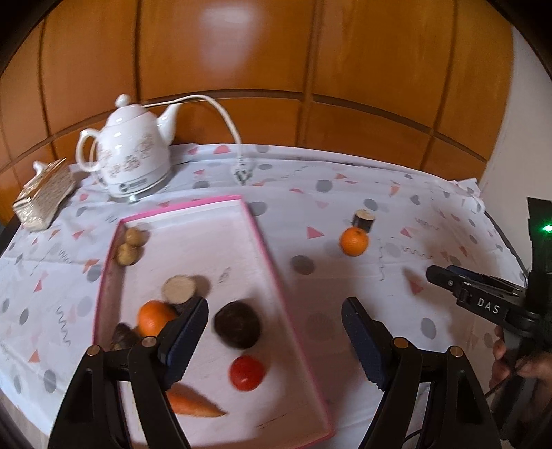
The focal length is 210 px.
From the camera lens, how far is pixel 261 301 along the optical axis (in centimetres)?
21.1

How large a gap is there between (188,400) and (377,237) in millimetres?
329

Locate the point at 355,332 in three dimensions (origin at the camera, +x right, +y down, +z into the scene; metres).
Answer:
(0.040, 0.046, 0.092)

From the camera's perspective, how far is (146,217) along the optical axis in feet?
0.867

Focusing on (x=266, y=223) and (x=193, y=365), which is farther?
(x=266, y=223)

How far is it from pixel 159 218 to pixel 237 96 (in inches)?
12.04

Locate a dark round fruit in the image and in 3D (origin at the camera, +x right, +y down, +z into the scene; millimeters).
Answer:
(238,323), at (-30, 70, 168)

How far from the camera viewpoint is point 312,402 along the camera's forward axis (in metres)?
0.136

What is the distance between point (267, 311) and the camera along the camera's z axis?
0.203m

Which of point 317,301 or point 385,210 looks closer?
point 317,301

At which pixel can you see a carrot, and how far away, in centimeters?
[193, 404], 12.3 centimeters

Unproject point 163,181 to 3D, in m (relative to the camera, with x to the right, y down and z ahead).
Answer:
(-0.216, -0.115, 0.361)

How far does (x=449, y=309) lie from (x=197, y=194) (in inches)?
16.81

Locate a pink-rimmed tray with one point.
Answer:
(263, 242)

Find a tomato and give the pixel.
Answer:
(247, 373)

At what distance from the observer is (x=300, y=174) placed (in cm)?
41.9

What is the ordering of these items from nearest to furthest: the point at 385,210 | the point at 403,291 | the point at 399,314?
the point at 399,314 → the point at 403,291 → the point at 385,210

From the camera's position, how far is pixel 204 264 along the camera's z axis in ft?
0.784

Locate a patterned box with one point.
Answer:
(45, 197)

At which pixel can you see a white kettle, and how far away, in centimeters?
(135, 155), 28.2 centimeters

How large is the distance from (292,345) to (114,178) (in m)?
0.382

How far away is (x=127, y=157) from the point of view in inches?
10.82

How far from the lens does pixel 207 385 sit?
145mm
